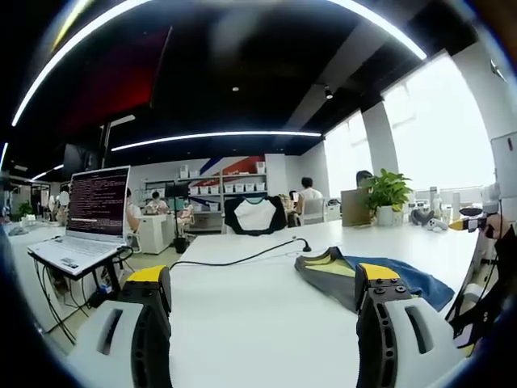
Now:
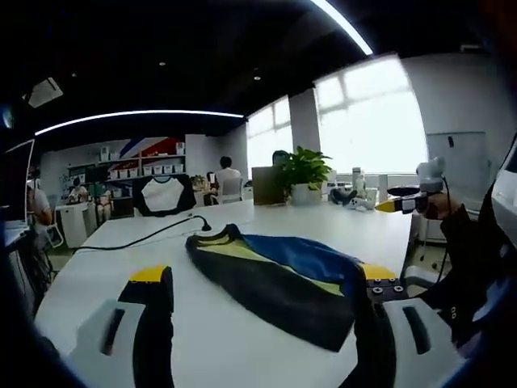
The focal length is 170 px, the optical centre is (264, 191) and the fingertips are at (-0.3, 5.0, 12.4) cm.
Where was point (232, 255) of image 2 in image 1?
[338, 273]
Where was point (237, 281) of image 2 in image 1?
[347, 294]
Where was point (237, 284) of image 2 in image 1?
[346, 295]
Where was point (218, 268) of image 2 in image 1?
[328, 284]
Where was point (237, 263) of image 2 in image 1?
[343, 279]
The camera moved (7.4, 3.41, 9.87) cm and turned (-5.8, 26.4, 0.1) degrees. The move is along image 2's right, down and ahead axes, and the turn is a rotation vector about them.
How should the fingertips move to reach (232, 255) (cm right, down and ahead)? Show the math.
Match in image 1: (338, 273)
Lens distortion: too large to triangulate
Estimated depth: about 36.4 cm
Right of the camera: about -7.3 cm
Down from the camera: about 14.6 cm
Offset = (right, down, depth) - fingertips = (-7.3, 14.6, 36.4) - (-0.3, 5.0, 12.4) = (-7.0, 9.6, 24.0) cm
If I closed now, would that point be between the fingertips? no
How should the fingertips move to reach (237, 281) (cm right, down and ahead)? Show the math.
Match in image 1: (347, 294)
Lens distortion: too large to triangulate
Estimated depth: about 26.1 cm
Right of the camera: about -4.5 cm
Down from the camera: about 15.5 cm
Offset = (right, down, depth) - fingertips = (-4.5, 15.5, 26.1) - (-0.3, 5.0, 12.4) = (-4.2, 10.5, 13.7) cm
If I closed now, would that point be between the fingertips? no
